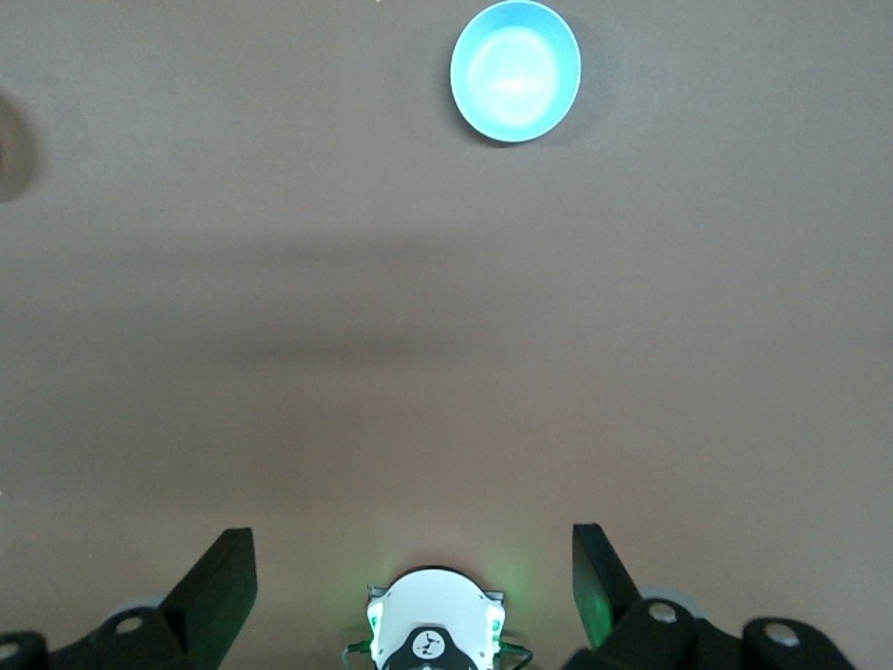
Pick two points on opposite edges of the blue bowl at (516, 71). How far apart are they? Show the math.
Actual span ≈ 12.5 cm
Opposite edges: (449, 71), (581, 71)
Apparent span = 581 - 449 = 132 px
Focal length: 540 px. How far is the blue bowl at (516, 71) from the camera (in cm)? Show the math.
Depth = focal length · actual span / apparent span = 540 · 12.5 / 132 = 51.1 cm
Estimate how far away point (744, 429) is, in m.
0.65
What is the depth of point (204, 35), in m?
0.54
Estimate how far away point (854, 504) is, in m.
0.68
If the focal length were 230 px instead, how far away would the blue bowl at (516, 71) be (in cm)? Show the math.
Depth = focal length · actual span / apparent span = 230 · 12.5 / 132 = 21.8 cm
